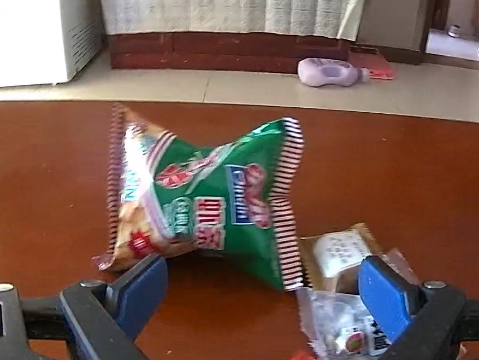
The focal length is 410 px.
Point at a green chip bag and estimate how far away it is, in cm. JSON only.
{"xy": [178, 196], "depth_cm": 23.4}
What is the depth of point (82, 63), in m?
1.830
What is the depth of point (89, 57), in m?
1.921
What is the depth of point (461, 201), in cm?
35.5
